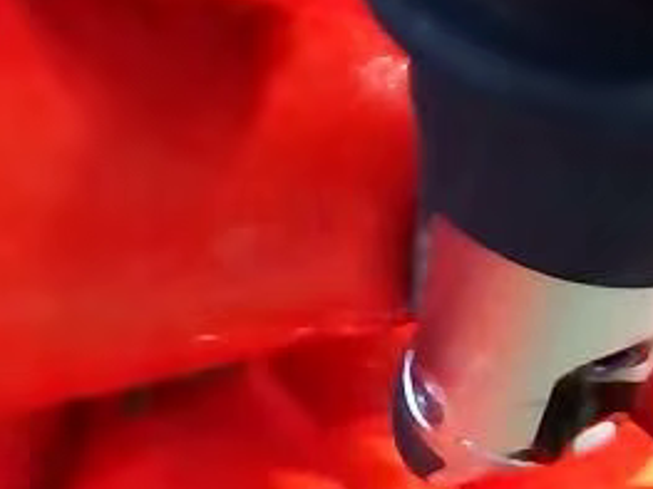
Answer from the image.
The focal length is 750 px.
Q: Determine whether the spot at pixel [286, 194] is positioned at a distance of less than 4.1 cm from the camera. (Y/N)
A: N
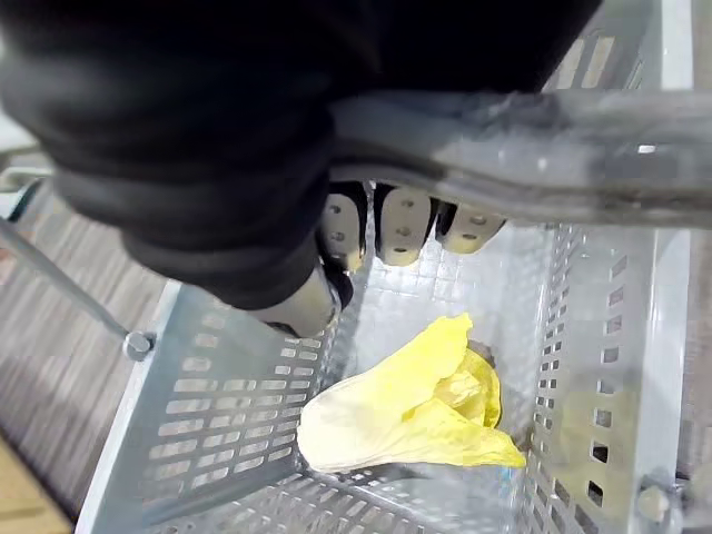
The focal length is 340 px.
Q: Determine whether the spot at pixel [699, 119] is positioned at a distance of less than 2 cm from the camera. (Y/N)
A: N
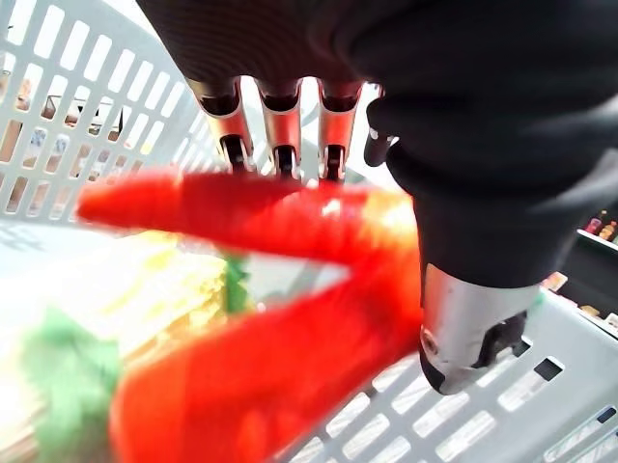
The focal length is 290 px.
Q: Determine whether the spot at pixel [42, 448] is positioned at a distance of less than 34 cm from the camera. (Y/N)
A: Y
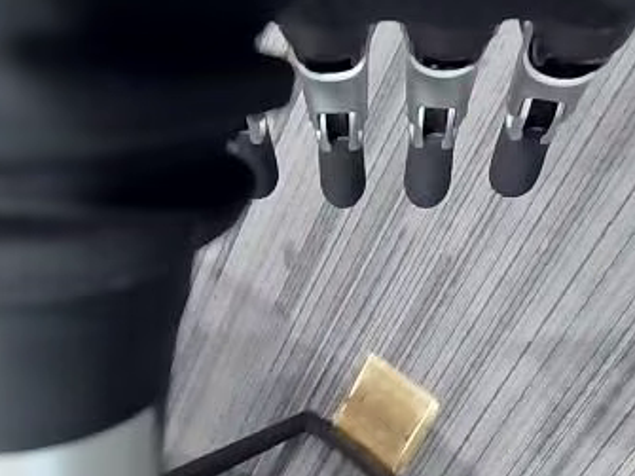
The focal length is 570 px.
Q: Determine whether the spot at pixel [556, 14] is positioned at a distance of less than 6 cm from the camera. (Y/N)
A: N
